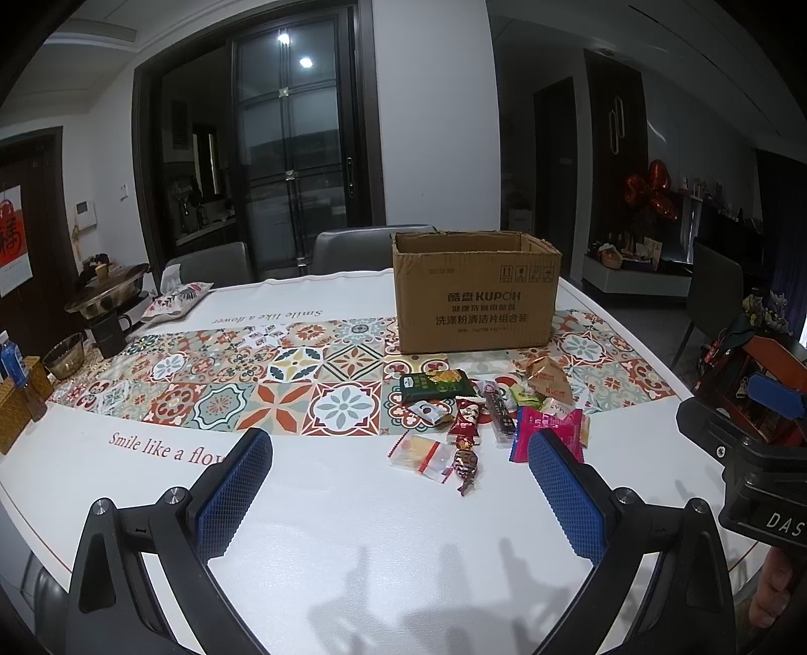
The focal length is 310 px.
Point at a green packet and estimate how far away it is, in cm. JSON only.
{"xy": [433, 385], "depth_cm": 37.2}
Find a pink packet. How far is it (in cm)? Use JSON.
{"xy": [530, 419], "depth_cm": 27.8}
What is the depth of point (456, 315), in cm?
41.7
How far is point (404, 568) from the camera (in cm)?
19.5
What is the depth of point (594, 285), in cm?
216.1
